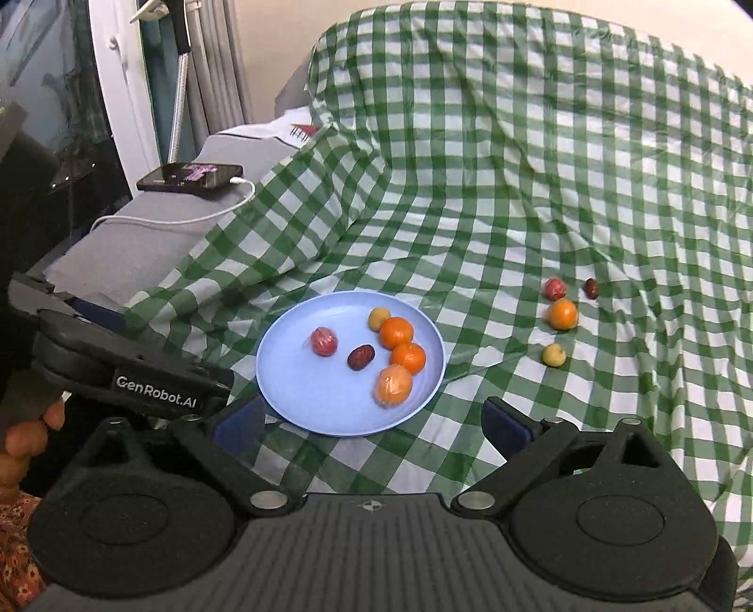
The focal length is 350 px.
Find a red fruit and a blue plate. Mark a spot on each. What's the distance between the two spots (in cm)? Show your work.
Red fruit: at (323, 336), depth ≈ 37.6 cm
Blue plate: at (315, 391), depth ≈ 35.4 cm
Offset across the image ≈ 5.6 cm
Depth offset = 37.6 - 35.4 = 2.2 cm
Distance = √(offset across the image² + depth offset²) = √(5.6² + 2.2²) = 6.0 cm
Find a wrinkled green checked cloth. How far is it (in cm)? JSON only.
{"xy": [490, 149], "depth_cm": 57.4}
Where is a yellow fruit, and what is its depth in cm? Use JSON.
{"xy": [553, 356], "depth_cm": 35.6}
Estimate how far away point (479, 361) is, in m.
0.370
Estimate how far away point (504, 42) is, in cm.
49.4
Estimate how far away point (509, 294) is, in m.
0.461
